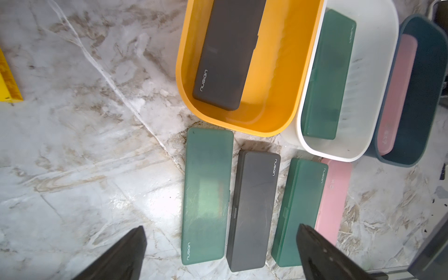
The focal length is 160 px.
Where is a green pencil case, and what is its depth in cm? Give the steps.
Pixel: (209, 143)
Endpoints: (203, 261), (210, 129)
Span in the image = √((210 - 203)² + (261 - 129)²) = 132 px
Physical span ≈ 19.1 cm
Distance = focal length · physical span / span in the image = 160 · 19.1 / 132 = 23.2 cm
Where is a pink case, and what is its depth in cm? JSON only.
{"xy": [332, 206], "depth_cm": 32.4}
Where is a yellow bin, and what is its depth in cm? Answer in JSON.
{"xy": [263, 116], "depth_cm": 25.6}
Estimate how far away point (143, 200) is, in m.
0.231
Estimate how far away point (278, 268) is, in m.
0.327
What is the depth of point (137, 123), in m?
0.216
